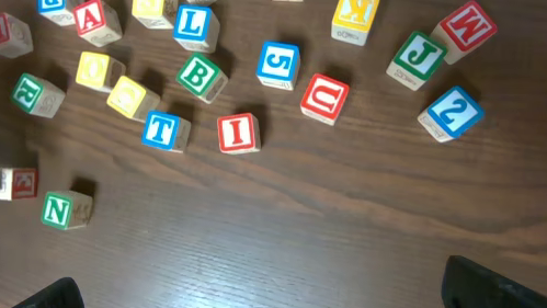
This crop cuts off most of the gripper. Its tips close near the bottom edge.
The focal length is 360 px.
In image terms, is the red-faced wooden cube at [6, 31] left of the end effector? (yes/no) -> yes
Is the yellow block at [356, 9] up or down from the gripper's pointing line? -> up
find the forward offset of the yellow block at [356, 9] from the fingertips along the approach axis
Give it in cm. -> 23.4 cm
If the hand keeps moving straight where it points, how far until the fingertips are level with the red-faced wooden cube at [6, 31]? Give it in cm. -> 29.5 cm
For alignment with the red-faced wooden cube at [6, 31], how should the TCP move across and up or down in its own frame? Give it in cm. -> left 24.0 cm, then up 4.9 cm
